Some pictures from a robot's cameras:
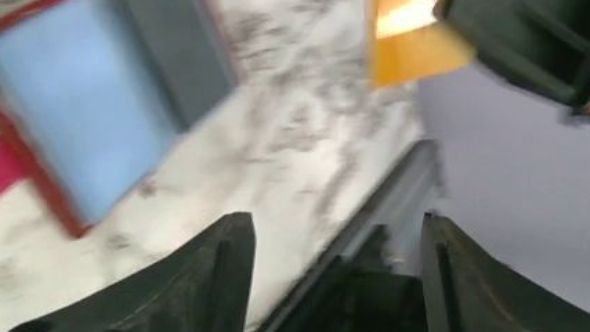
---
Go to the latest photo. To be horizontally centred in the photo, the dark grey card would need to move right.
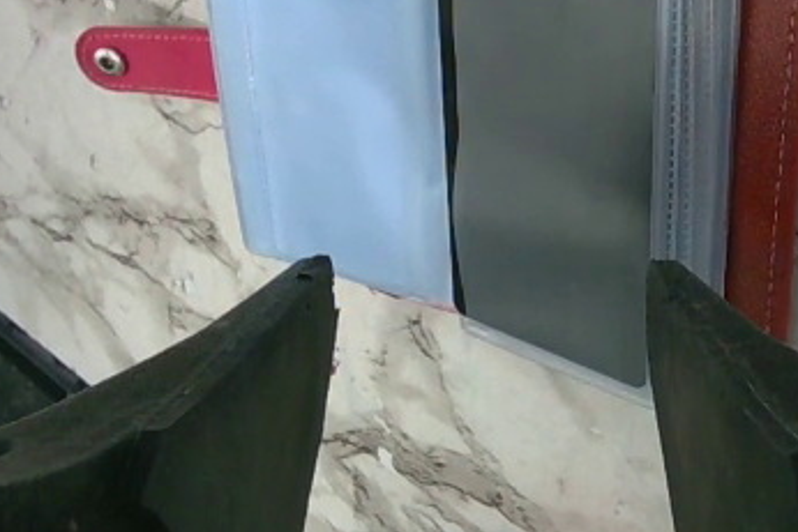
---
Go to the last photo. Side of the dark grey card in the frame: right.
